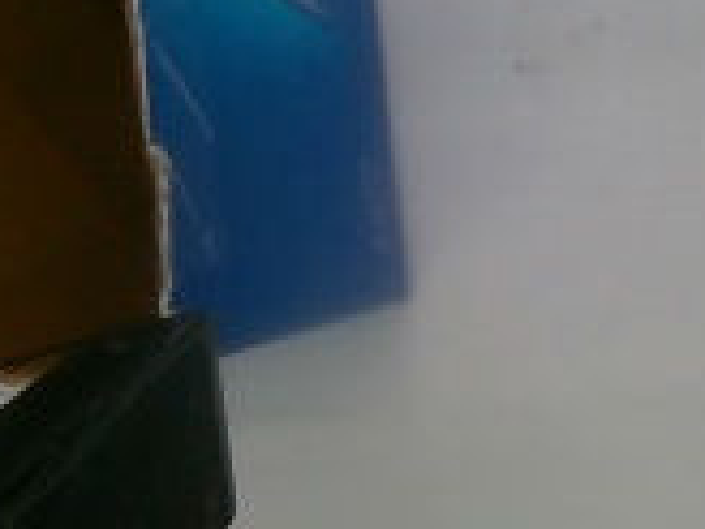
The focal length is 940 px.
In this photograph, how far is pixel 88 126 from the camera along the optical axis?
1.128 feet

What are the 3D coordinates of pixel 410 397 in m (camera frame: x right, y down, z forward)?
(0.023, 0.052, 0.364)

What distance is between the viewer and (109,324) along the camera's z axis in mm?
340

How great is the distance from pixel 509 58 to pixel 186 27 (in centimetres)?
15.4

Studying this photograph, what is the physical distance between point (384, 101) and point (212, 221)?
146mm

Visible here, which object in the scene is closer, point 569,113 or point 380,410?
point 569,113

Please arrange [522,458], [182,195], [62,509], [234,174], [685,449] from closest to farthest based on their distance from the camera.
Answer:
[62,509] < [182,195] < [234,174] < [685,449] < [522,458]

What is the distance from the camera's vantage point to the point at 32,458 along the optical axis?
0.074 m

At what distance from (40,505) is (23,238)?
0.253 m

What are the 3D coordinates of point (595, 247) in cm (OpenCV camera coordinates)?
(8.9, -0.6, 33.5)

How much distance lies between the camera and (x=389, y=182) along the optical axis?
0.350 m

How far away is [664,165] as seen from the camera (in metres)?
0.324

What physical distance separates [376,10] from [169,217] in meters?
0.174

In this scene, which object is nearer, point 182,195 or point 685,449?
point 182,195

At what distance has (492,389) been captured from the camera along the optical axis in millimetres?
352

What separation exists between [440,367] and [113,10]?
0.176 m

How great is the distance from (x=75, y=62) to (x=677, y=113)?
20.7 centimetres

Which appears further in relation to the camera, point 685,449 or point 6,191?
point 685,449

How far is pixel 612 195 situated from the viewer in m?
0.331

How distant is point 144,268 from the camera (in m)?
0.361

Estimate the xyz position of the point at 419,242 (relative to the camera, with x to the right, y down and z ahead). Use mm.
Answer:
(26, -8, 358)

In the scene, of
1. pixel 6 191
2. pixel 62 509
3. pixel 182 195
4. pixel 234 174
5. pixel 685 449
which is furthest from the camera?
pixel 685 449

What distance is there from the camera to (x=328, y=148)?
296 millimetres
